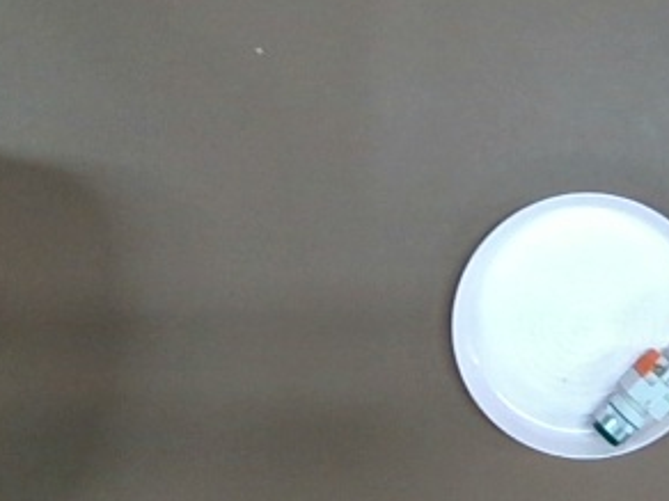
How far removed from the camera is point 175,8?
640 millimetres

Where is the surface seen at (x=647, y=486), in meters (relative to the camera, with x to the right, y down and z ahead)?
(0.222, 0.168, 0.605)

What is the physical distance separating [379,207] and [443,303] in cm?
8.1

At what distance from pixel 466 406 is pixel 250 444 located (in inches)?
6.17

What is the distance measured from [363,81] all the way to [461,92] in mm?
69

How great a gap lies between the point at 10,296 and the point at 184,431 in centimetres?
15.7

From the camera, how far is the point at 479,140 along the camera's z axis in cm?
61.1

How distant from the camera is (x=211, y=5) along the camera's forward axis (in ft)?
2.09

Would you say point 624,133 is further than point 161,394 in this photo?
No

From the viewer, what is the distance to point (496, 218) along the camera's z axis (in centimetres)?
61.2

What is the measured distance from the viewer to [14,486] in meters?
0.68

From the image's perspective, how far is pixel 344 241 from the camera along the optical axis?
63.1cm

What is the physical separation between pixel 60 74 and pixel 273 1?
0.16 meters

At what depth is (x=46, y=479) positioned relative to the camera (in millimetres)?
675

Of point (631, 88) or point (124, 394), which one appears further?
point (124, 394)

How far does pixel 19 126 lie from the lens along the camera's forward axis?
2.177 ft

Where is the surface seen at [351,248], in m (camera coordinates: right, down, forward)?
(0.014, -0.002, 0.630)

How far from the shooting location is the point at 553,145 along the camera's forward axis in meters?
0.60

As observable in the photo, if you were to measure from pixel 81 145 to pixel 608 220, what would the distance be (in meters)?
0.37

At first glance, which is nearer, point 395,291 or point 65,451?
point 395,291

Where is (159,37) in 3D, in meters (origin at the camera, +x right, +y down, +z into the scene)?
(-0.120, -0.149, 0.644)
